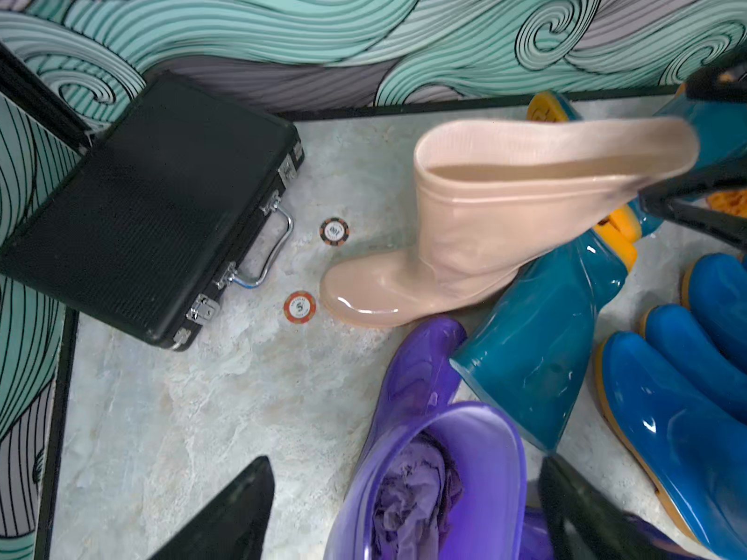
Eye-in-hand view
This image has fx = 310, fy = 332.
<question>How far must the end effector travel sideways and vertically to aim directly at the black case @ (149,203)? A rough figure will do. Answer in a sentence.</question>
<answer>Aiming the tool tip at the black case without moving forward requires 0.30 metres to the left and 0.00 metres up.</answer>
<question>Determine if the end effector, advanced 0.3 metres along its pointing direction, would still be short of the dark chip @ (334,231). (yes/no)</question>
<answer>Yes</answer>
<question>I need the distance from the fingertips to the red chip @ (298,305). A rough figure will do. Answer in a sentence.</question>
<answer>Measured at the fingertips, my distance to the red chip @ (298,305) is 0.34 metres.</answer>
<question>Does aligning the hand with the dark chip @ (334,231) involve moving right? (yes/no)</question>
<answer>No</answer>
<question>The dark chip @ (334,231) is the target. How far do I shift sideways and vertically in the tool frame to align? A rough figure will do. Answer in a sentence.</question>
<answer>Move the gripper 0.10 metres to the left and 0.05 metres down.</answer>
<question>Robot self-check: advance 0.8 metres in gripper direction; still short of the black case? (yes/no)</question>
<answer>No</answer>
